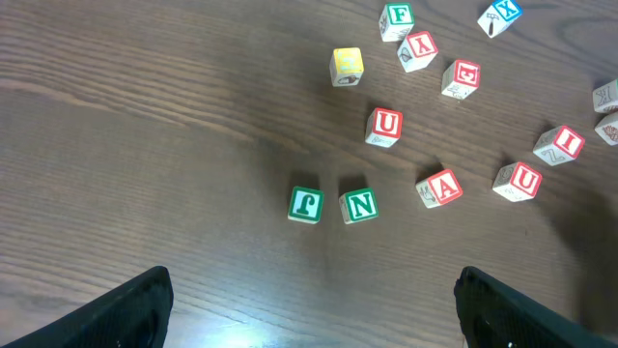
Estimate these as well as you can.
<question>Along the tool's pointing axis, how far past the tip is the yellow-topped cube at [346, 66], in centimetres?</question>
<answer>29.3 cm</answer>
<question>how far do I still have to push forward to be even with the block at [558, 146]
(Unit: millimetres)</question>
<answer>254 mm</answer>
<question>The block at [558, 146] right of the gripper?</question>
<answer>Yes</answer>
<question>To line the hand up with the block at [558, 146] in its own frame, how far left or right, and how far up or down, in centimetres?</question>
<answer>27.6 cm to the right, 5.2 cm down</answer>
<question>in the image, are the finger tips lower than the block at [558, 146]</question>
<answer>Yes</answer>
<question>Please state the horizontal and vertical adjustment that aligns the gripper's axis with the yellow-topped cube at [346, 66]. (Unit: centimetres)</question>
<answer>3.9 cm to the right, 2.7 cm up</answer>
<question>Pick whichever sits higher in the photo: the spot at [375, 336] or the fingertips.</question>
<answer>The fingertips</answer>
